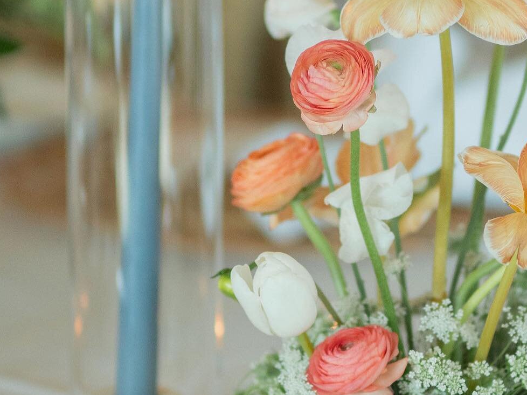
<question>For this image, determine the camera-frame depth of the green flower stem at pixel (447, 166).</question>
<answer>Roughly 89.5 centimeters.</answer>
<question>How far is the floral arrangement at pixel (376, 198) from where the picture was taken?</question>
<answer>Roughly 88.3 centimeters.</answer>
